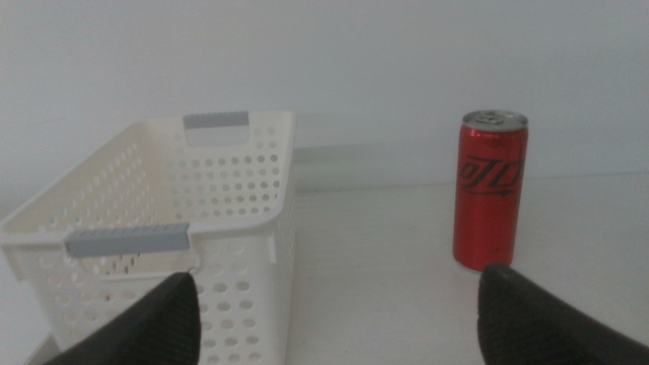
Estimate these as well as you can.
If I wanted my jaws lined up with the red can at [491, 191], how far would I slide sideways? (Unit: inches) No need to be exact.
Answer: It comes to 5 inches to the right.
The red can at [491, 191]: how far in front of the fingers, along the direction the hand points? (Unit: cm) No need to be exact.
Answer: Roughly 26 centimetres ahead of the tips.
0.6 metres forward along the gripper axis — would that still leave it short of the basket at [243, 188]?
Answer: no
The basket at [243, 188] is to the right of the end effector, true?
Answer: no
